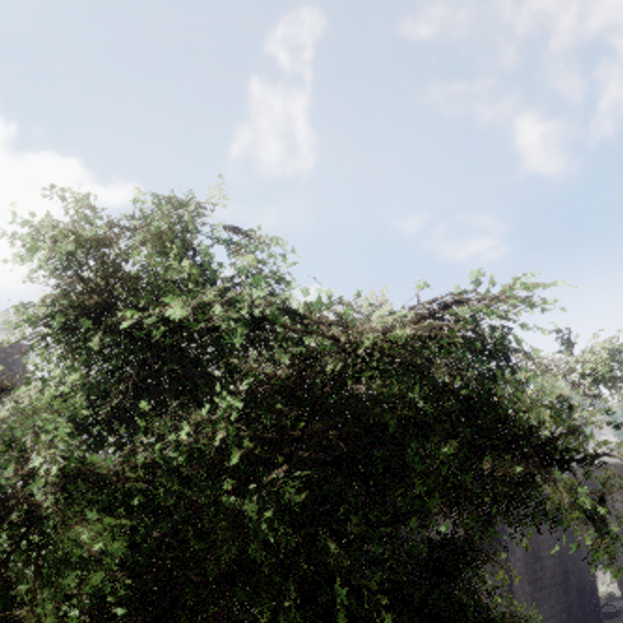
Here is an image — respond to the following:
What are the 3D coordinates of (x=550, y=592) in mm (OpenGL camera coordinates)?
(14170, -15884, -36221)

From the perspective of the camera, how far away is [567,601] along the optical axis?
36.7 meters

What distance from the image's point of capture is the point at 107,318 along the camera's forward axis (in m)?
7.29

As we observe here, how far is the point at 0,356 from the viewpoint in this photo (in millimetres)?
20190

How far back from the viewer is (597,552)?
20.4 ft

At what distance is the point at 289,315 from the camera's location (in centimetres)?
580

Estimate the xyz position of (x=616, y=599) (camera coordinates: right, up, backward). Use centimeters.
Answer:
(2543, -2316, -5082)

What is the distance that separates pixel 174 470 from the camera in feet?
19.8

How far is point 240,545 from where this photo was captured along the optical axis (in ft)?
23.6

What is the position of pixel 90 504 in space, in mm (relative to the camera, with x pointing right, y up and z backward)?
(-1796, -1538, -5556)

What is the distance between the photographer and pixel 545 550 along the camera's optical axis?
36734 millimetres

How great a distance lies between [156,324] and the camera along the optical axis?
7566 mm
